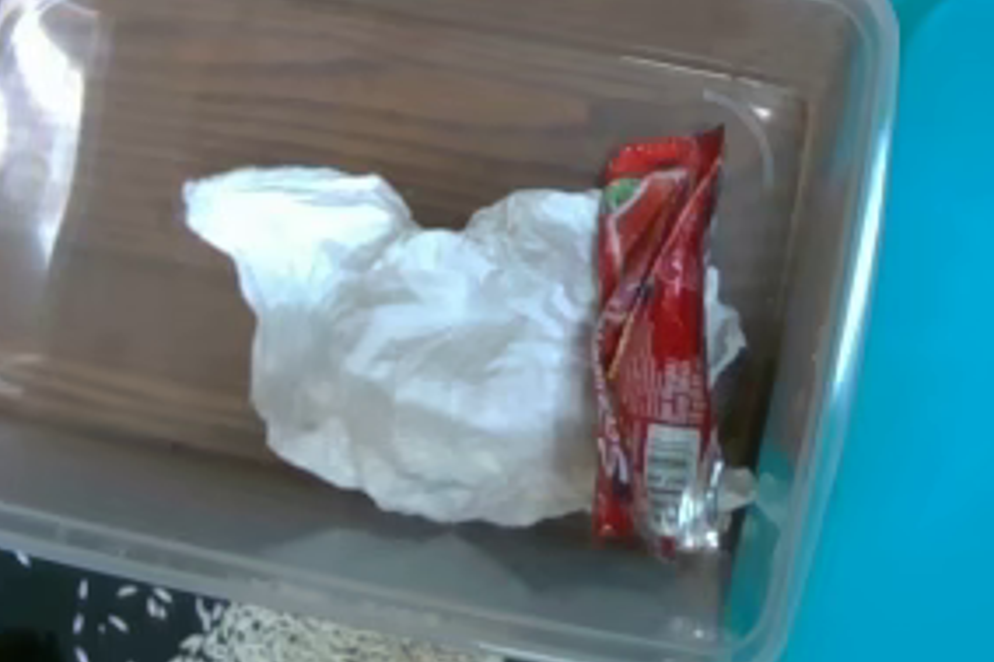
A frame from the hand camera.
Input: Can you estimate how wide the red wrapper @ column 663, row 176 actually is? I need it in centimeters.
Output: 3.4 cm.
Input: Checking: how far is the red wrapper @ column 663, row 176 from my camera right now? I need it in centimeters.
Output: 36.0 cm.
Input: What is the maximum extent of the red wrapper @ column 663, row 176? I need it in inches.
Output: 5.0 in.
